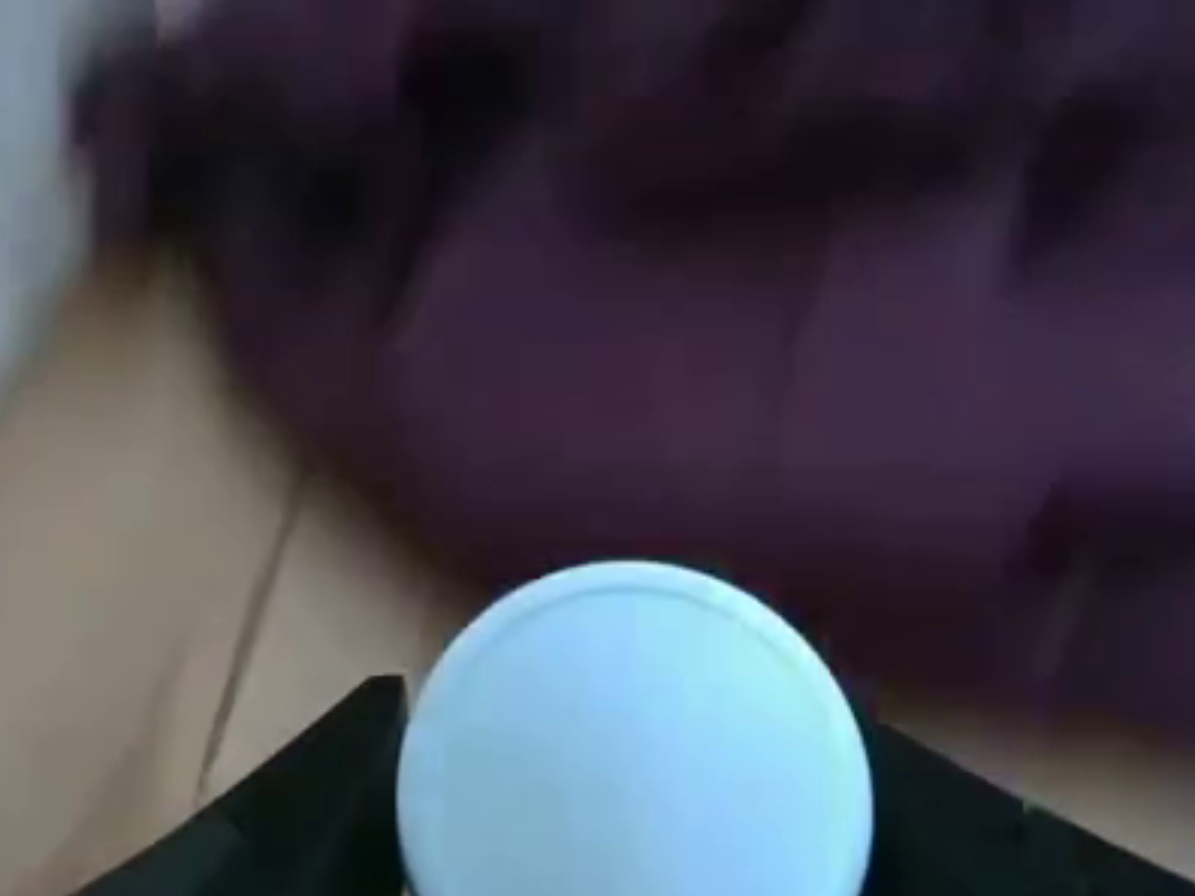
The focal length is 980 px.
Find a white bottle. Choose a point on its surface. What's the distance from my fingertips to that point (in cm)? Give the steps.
Where the fingertips would meet: at (590, 724), depth: about 11.0 cm
White bottle: at (635, 800), depth: about 7.7 cm
Forward = object depth - fingertip depth = 7.7 - 11.0 = -3.3 cm
Right of the fingertips: about 0.1 cm
Down from the fingertips: about 0.0 cm
Distance = sqrt(forward^2 + right^2 + down^2) = sqrt((-3.3)^2 + 0.1^2 + 0.0^2) = 3.3 cm
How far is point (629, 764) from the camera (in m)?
0.08
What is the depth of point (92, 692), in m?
0.21
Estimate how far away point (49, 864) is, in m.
0.19
